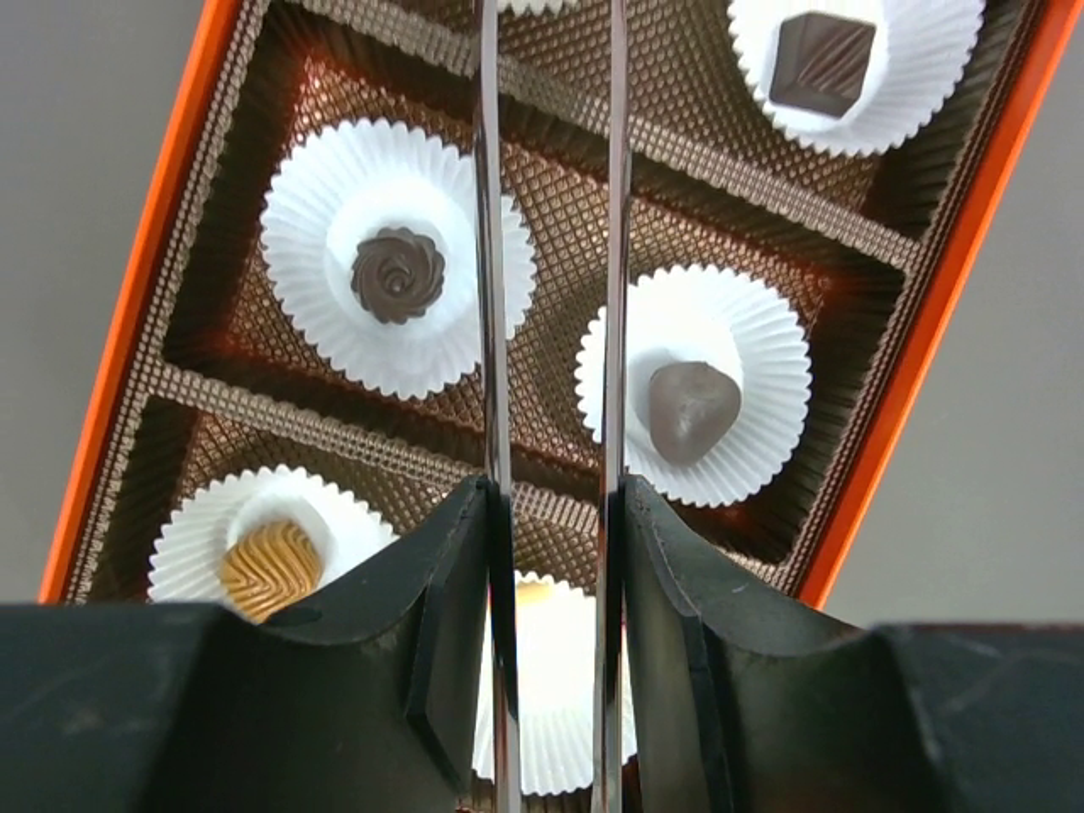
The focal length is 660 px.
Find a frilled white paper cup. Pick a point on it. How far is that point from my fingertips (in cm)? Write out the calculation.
Where the fingertips would meet: at (554, 493), depth ≈ 14.9 cm
Frilled white paper cup: at (359, 178), depth ≈ 18.3 cm
Ahead = object depth - fingertip depth = 18.3 - 14.9 = 3.4 cm
Right of the fingertips ≈ -5.4 cm
Down from the fingertips ≈ -8.3 cm
Distance = sqrt(ahead^2 + right^2 + down^2) = sqrt(3.4^2 + (-5.4)^2 + (-8.3)^2) = 10.5 cm
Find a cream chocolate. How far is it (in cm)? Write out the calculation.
Location: (397, 283)
Edge pixels: (398, 229), (398, 324)
Apparent span = 324 - 229 = 95 px
True span ≈ 2.8 cm
Depth = focal length * true span / apparent span = 660 * 2.8 / 95 = 19.5 cm
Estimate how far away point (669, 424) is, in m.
0.211
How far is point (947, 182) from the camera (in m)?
0.187
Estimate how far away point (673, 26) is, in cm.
19.9
